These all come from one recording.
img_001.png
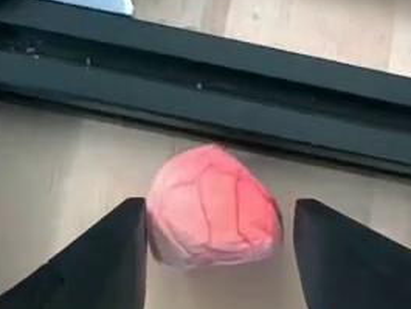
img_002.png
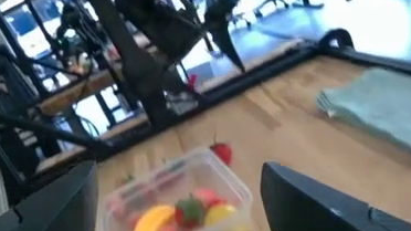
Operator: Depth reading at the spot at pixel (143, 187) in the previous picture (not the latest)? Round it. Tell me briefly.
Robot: Roughly 0.12 m.
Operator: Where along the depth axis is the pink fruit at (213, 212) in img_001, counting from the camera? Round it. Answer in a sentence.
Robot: The pink fruit at (213, 212) in img_001 sits about 0.11 m away.
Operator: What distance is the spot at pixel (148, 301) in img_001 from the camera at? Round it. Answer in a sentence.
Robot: The spot at pixel (148, 301) in img_001 sits about 0.12 m away.
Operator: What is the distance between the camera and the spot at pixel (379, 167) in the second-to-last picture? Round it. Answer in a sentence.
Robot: The depth is 0.12 m.
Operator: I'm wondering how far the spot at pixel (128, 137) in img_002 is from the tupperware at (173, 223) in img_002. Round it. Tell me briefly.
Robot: Close to 0.37 m.
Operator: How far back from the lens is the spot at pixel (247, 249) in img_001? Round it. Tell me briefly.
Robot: Maybe 0.11 m.
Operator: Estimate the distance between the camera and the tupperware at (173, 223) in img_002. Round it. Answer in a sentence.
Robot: I'd estimate 0.45 m.
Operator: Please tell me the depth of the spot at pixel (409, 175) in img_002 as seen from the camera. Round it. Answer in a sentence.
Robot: It's 0.42 m away.
